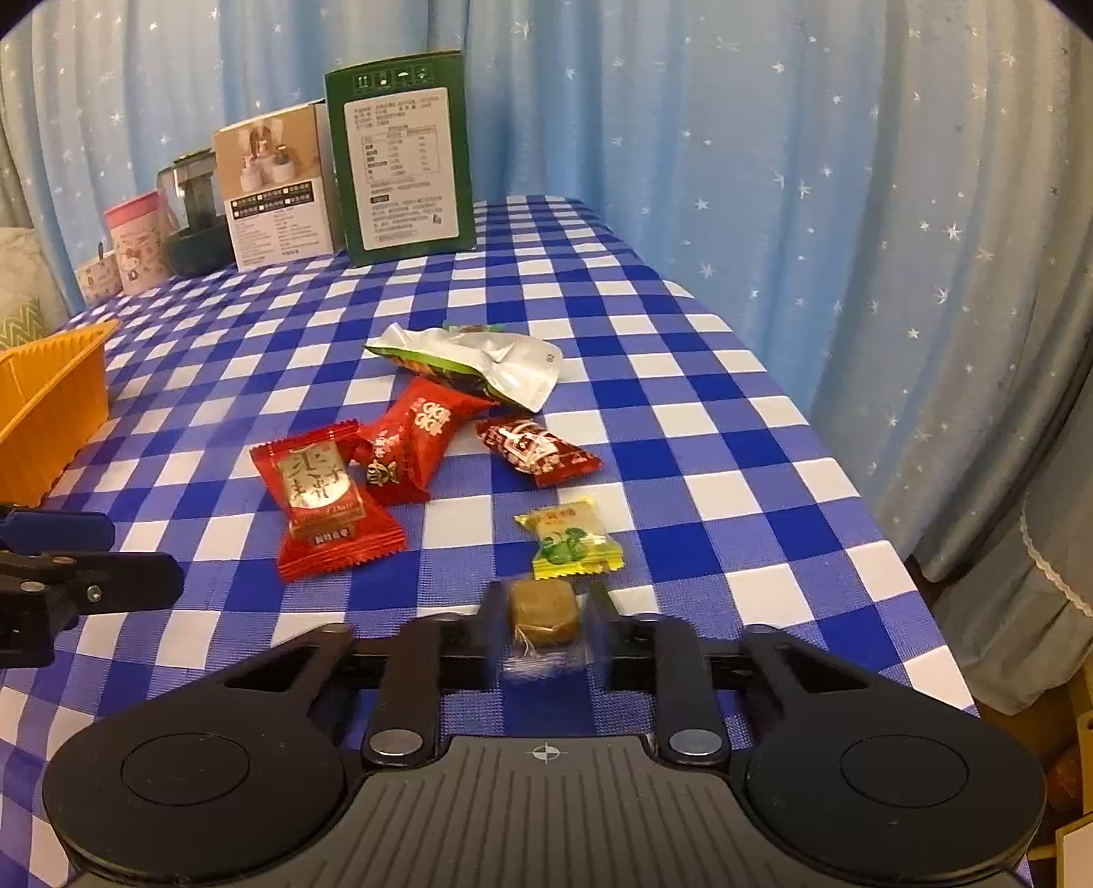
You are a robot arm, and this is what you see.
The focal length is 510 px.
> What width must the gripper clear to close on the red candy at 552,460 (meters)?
0.021 m
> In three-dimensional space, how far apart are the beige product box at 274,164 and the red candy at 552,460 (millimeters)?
502 mm
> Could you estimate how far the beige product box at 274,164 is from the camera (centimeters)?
43.3 cm
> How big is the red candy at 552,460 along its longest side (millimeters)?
51 mm
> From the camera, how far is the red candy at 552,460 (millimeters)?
214 mm
